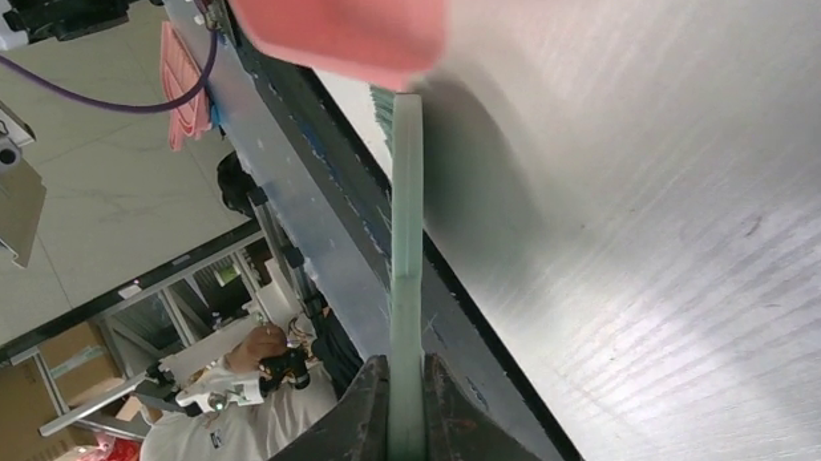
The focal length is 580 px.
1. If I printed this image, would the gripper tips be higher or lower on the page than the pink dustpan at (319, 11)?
lower
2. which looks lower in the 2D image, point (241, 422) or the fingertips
point (241, 422)
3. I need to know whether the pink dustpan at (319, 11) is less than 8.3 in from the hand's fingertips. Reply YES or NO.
YES
